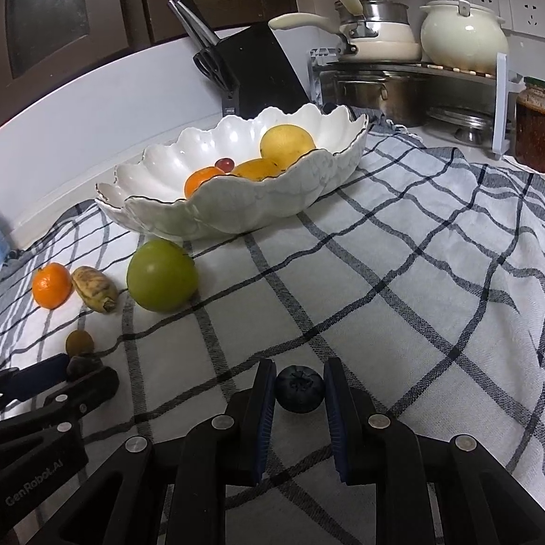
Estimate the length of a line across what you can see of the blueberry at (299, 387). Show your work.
Physical size ≈ 1.9 cm
Endpoints: (299, 365), (299, 414)
Size in pixels = 414 − 365 = 49 px
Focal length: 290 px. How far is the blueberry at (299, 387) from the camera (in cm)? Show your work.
Distance from the camera = focal length × physical size / size in pixels = 290 × 1.9 / 49 = 11.2 cm
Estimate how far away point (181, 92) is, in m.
0.432
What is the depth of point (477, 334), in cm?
13.9
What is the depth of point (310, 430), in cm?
11.8
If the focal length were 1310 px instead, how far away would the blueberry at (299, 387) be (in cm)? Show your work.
Distance from the camera = focal length × physical size / size in pixels = 1310 × 1.9 / 49 = 50.8 cm
